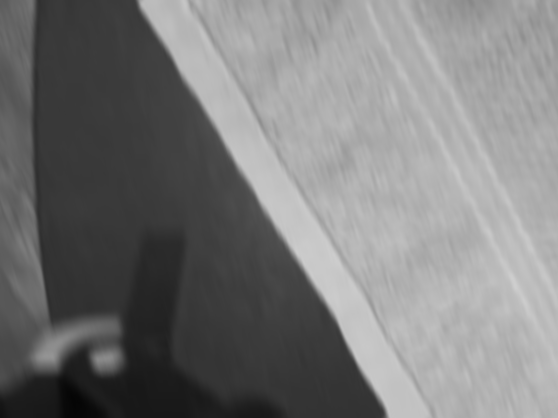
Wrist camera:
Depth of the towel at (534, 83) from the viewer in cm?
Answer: 26.2 centimeters.
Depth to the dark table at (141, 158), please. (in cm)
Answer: 28.5 centimeters.
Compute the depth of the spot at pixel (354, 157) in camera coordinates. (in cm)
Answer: 27.6 centimeters.
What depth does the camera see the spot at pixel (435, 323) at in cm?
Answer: 29.6 centimeters.
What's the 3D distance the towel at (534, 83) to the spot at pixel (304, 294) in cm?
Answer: 9.7 centimeters.
